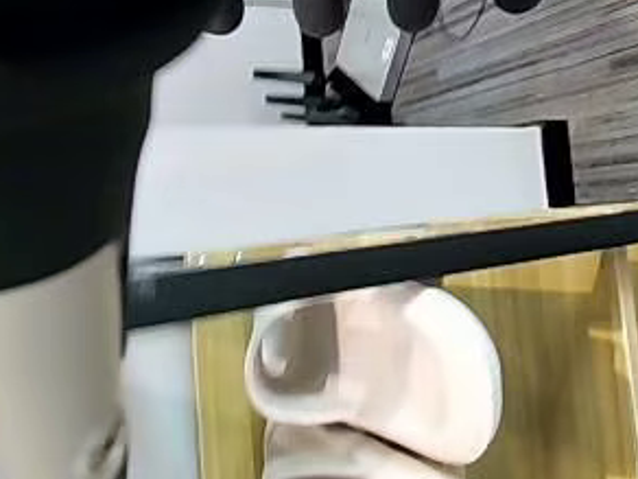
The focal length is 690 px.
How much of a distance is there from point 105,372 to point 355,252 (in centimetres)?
30.3

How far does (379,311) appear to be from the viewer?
418 millimetres

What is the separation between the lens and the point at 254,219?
660 millimetres

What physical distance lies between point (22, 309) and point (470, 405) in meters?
0.331

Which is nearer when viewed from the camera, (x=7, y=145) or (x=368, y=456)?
(x=7, y=145)

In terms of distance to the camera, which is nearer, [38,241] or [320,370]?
[38,241]

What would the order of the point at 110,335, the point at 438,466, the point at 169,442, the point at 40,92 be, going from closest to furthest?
the point at 40,92 < the point at 110,335 < the point at 438,466 < the point at 169,442

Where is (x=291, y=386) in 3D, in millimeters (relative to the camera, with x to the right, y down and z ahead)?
(-18, 95, 467)

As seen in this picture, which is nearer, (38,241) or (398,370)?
(38,241)

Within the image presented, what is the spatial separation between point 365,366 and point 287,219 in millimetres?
271

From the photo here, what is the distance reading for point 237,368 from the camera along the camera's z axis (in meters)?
0.574

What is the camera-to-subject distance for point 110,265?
0.209 ft

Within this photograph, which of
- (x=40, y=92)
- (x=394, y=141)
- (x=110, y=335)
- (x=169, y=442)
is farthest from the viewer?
(x=394, y=141)

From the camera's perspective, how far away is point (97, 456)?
75 mm

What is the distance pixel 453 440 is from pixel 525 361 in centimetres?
19.8

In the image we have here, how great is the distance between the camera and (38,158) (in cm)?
5.1

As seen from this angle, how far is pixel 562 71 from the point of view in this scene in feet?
2.778

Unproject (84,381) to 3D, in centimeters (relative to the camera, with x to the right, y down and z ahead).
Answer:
(-2.3, 1.4, 6.7)

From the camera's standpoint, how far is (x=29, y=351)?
0.061 m

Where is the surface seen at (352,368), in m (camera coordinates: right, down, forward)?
(0.021, 0.080, 0.446)

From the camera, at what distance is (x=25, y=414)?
0.214 feet

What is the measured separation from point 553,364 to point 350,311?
19.1 centimetres

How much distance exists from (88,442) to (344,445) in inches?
15.62
